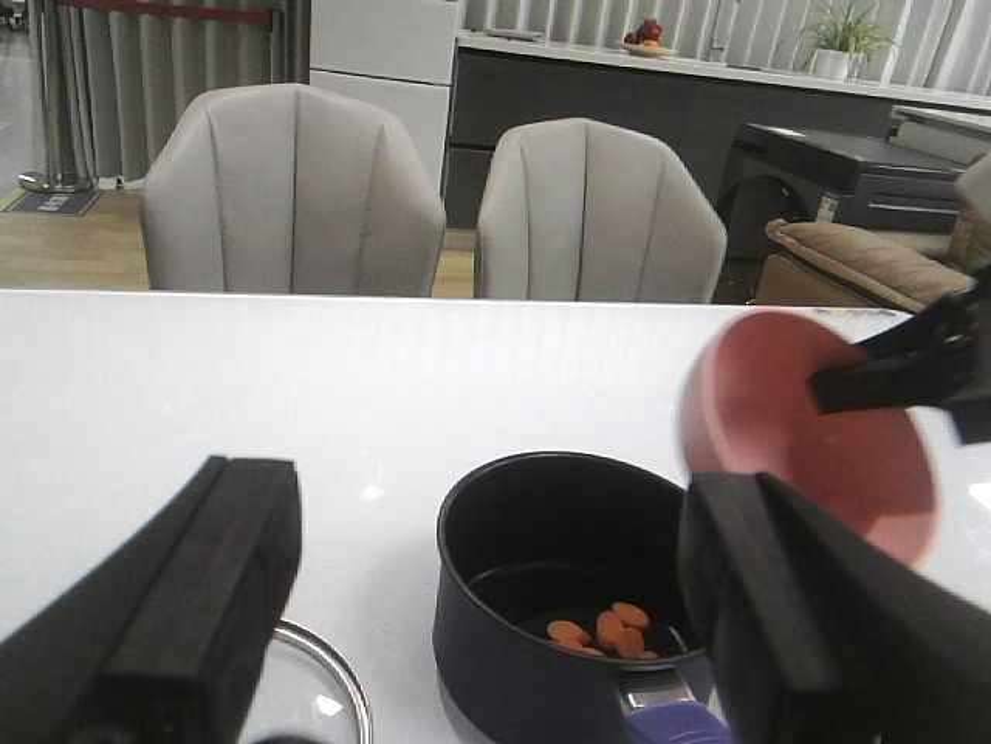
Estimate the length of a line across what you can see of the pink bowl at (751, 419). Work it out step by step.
True size ~ 12.4 cm
Edges: (693, 369), (929, 471)
Size in pixels = sqrt((929 - 693)**2 + (471 - 369)**2) = 257 px
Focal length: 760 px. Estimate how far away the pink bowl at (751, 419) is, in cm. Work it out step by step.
Distance = focal length * true size / size in pixels = 760 * 12.4 / 257 = 36.7 cm
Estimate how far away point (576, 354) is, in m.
0.84
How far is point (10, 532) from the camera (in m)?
0.48
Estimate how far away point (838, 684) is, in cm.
7.4
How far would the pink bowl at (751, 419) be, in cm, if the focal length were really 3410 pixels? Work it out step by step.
Distance = focal length * true size / size in pixels = 3410 * 12.4 / 257 = 164.5 cm
